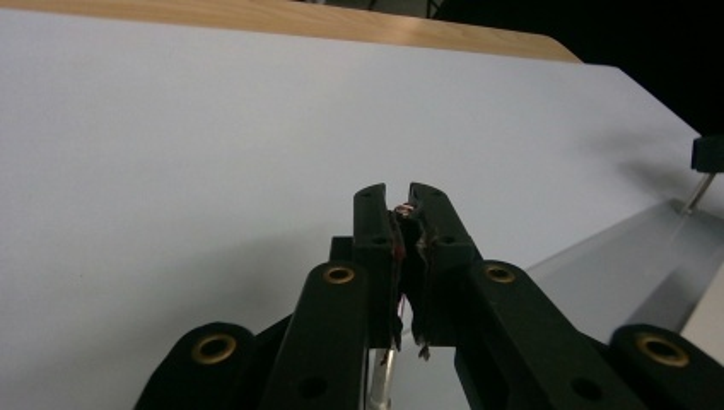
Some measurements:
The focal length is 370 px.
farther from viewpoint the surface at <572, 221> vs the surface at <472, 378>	the surface at <572, 221>
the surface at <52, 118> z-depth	5.7 inches
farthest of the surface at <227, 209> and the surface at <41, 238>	the surface at <227, 209>
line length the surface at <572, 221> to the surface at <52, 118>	10.8 inches
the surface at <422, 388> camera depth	5.2 inches
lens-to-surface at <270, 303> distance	5.1 inches
